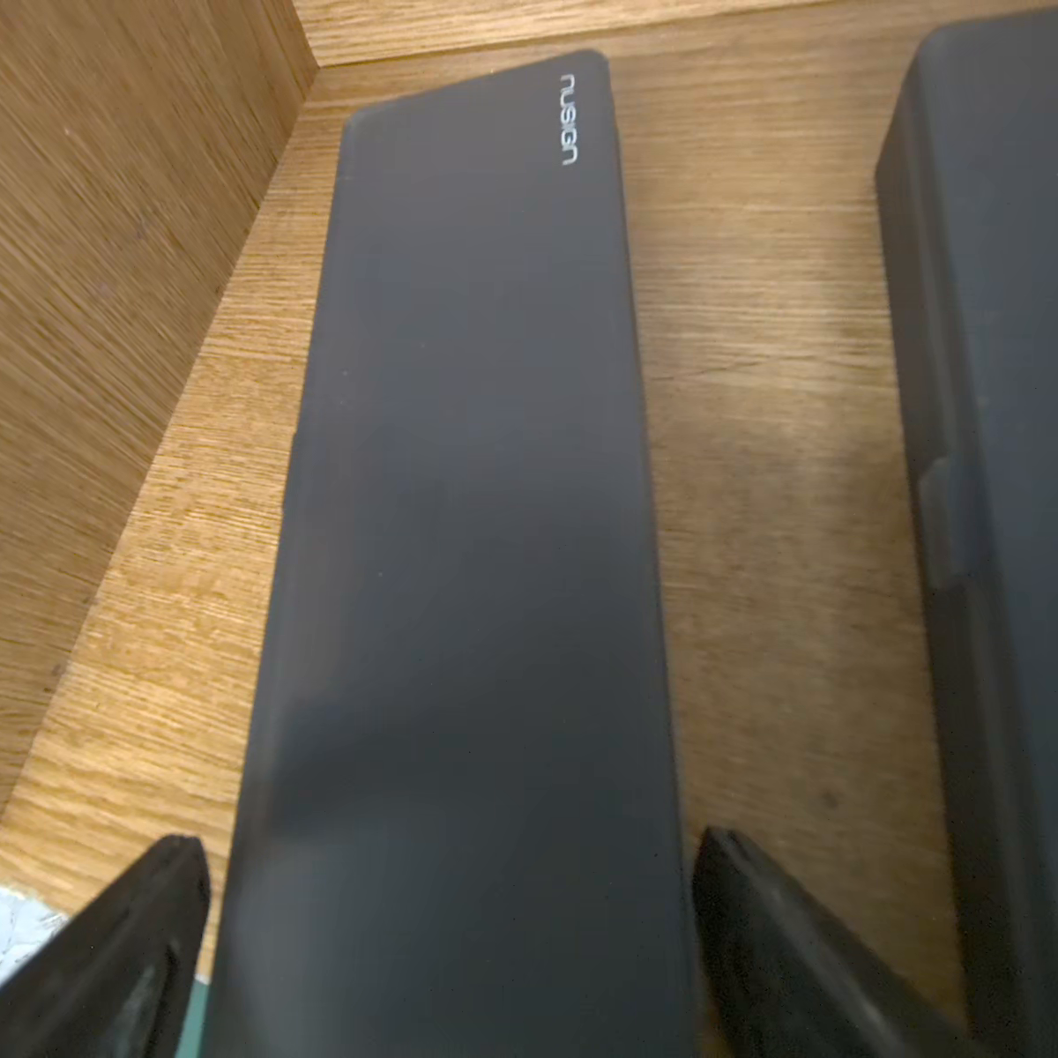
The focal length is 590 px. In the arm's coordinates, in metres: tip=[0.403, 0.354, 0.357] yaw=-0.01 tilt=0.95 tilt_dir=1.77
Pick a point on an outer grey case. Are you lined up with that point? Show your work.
Outer grey case: at (458, 909)
Going straight down, the gripper lands at: (458, 866)
Error right in the picture ≈ 0.004 m
Error up in the picture ≈ -0.004 m
Picture right, in the arm's axes = (cos(yaw), sin(yaw)) = (cos(-0.01), sin(-0.01)) = (1.000, -0.010)
Picture up, in the arm's axes = (-sin(yaw), cos(yaw)) = (0.010, 1.000)
Move = error right × picture right + error up × picture up = 0.004 × (1.000, -0.010) + (-0.004) × (0.010, 1.000) = (0.004, -0.004) m
Target = tip + move = (0.403, 0.354) + (0.004, -0.004) = (0.407, 0.350) m
Distance to move = √(0.004² + (-0.004)²) = 0.006 m
Lined up (within 0.02 m)? 0.006 < 0.02, so yes
